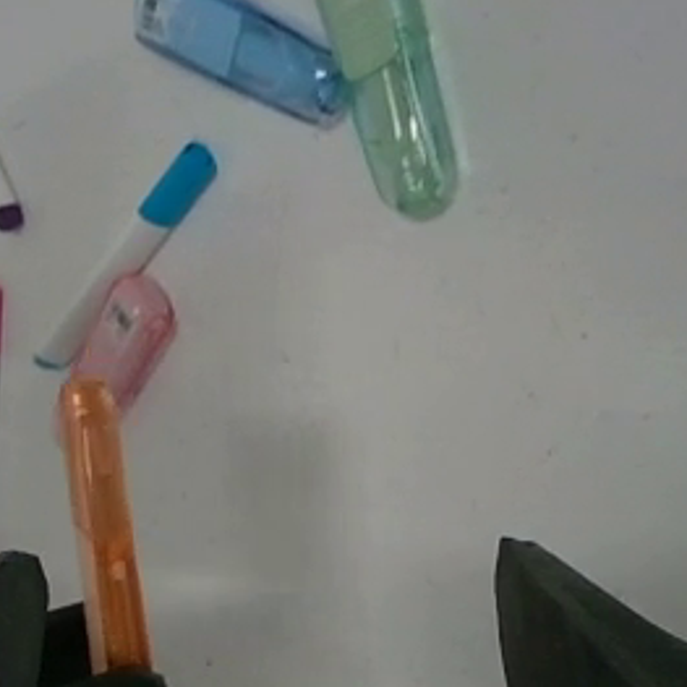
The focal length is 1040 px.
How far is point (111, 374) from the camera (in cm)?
36.0
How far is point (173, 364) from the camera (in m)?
0.356
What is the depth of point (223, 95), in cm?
31.5
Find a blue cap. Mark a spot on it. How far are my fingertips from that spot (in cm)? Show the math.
Where the fingertips would meet: pixel (269, 567), depth ≈ 14.9 cm
Blue cap: pixel (191, 165), depth ≈ 32.1 cm
Ahead = object depth − fingertip depth = 32.1 − 14.9 = 17.2 cm
Right of the fingertips ≈ -3.0 cm
Down from the fingertips ≈ -10.2 cm
Distance = √(ahead² + right² + down²) = √(17.2² + (-3.0)² + (-10.2)²) = 20.2 cm
